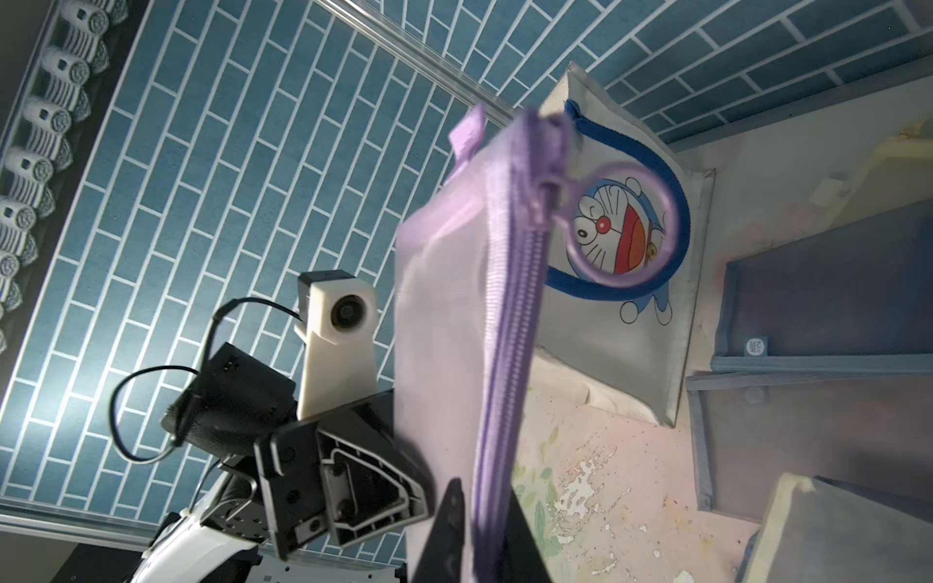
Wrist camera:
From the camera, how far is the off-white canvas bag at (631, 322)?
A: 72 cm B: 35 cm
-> B
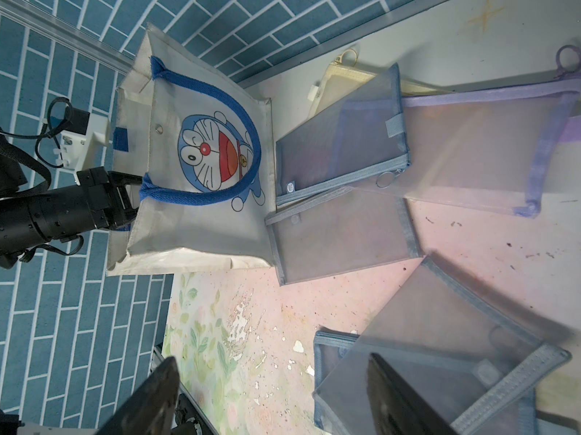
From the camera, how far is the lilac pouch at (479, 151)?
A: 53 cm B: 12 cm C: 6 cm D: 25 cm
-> D
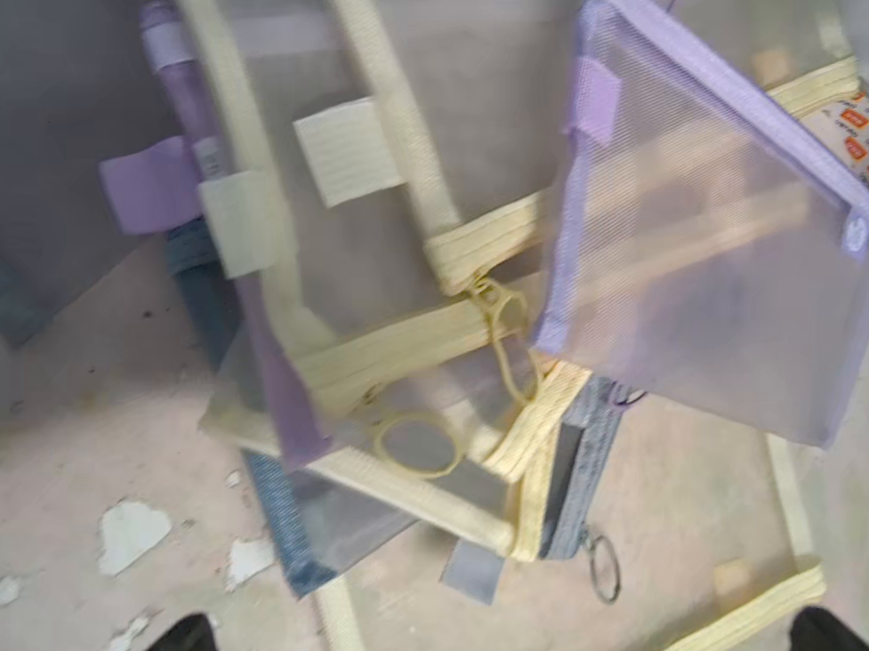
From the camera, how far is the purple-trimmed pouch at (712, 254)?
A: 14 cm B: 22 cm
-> B
